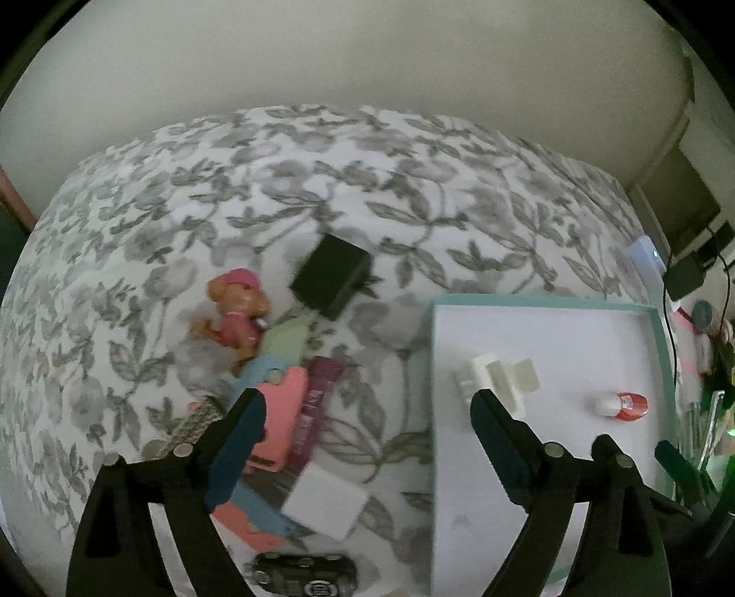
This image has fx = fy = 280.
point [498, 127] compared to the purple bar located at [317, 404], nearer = The purple bar located at [317, 404].
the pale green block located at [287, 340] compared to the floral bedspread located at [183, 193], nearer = The pale green block.
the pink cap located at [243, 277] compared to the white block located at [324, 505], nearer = The white block.
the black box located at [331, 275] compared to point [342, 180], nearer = The black box located at [331, 275].
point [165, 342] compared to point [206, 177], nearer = Point [165, 342].
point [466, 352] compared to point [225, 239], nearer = Point [466, 352].
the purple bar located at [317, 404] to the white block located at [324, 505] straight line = 6cm.
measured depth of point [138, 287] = 21cm.
